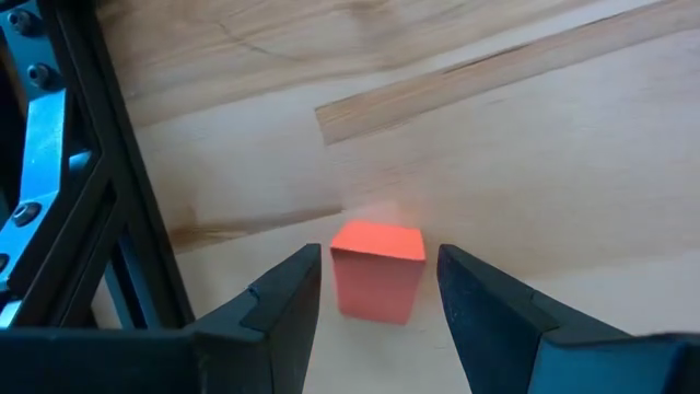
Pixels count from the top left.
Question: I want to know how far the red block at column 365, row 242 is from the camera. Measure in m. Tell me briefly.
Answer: 0.126 m, roughly.

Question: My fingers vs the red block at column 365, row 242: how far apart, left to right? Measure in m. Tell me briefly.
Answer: Around 0.006 m left.

